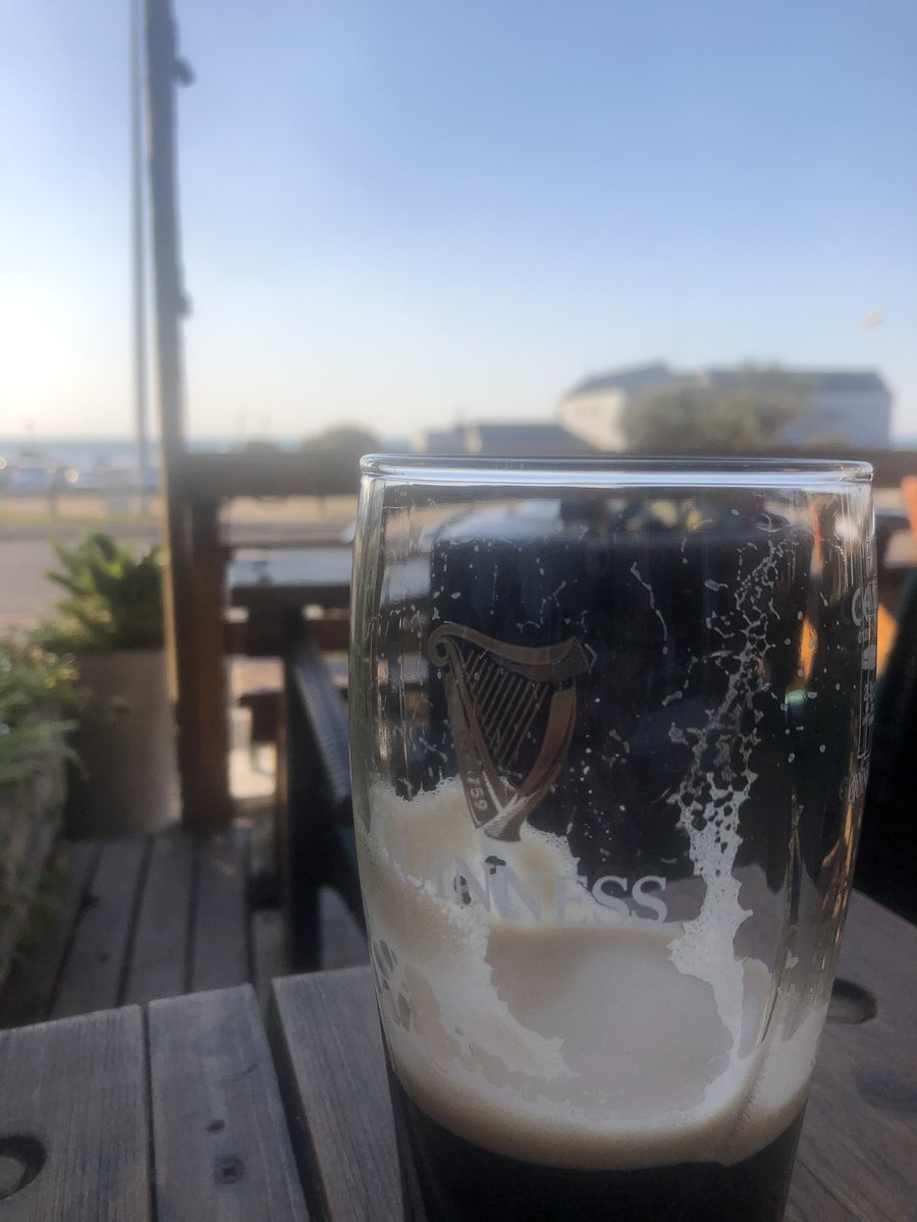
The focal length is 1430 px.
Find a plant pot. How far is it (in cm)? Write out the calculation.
Position in the image: (123, 746)
Opposite edges: (118, 835), (128, 649)
Size in the image = sqrt((128 - 118)^2 + (835 - 649)^2) = 186 px
Actual size ≈ 45.0 cm
Distance from the camera = focal length * actual size / size in the image = 1430 * 45.0 / 186 = 346.0 cm
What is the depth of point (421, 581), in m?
1.107
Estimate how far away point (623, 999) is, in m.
1.099
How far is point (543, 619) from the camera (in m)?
1.079
